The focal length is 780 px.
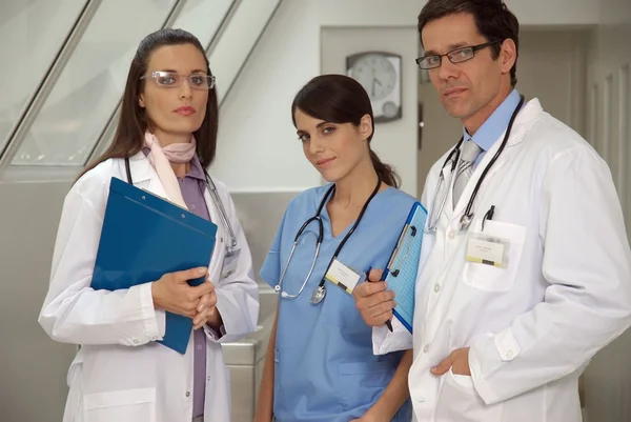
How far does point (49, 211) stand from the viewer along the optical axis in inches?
105

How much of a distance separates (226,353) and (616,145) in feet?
8.30

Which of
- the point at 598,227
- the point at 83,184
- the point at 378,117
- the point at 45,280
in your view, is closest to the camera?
the point at 598,227

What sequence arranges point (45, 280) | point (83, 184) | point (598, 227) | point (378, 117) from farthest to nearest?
point (378, 117)
point (45, 280)
point (83, 184)
point (598, 227)

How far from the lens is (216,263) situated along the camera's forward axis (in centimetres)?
190

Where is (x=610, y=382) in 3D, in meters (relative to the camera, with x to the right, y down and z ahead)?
(1.59, 0.93, 4.22)

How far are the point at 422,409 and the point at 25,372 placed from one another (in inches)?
56.4

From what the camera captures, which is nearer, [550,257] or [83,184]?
[550,257]

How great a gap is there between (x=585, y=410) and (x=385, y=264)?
3.73 meters

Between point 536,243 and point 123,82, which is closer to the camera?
point 536,243

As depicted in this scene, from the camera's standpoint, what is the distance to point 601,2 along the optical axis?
479cm

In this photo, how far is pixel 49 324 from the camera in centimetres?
169

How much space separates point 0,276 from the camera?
2311 mm

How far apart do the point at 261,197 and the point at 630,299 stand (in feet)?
10.0

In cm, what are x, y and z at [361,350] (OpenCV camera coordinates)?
(11, 33, 185)

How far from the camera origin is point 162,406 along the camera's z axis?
1745 mm

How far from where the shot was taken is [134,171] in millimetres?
1802

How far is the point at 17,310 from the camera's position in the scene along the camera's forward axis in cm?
244

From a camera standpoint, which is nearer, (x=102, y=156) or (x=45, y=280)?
(x=102, y=156)

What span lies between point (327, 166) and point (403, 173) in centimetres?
282

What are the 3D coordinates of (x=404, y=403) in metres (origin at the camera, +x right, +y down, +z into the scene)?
(0.22, 0.47, 1.90)

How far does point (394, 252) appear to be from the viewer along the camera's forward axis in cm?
174

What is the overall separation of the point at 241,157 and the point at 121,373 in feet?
10.2
